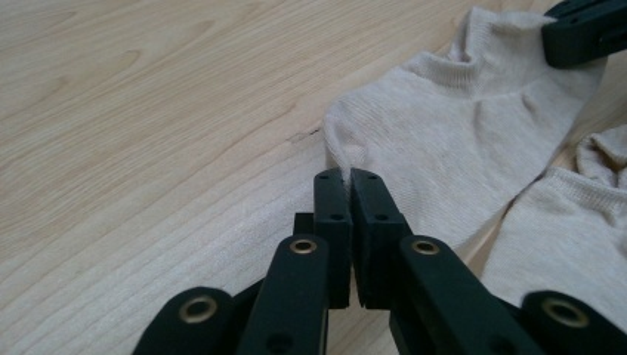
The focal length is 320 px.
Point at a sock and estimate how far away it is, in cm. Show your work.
Pixel: (453, 127)
Edge pixels: (412, 58), (532, 178)
Apparent size = √((532 - 412)² + (178 - 58)²) = 170 px
True size ≈ 8.3 cm
Depth = focal length · true size / apparent size = 320 · 8.3 / 170 = 15.6 cm
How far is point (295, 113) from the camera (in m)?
0.172
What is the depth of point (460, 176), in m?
0.139
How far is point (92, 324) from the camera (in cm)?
11.8
